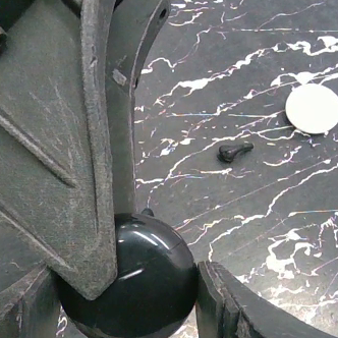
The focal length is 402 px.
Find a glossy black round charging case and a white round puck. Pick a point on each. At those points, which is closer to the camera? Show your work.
Glossy black round charging case: pixel (136, 281), depth ≈ 13.2 cm
White round puck: pixel (314, 108), depth ≈ 36.6 cm
Compare the depths: 13.2 < 36.6
Closer: glossy black round charging case
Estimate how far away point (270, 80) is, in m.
0.39
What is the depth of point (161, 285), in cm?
13.3
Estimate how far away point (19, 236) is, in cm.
12.4
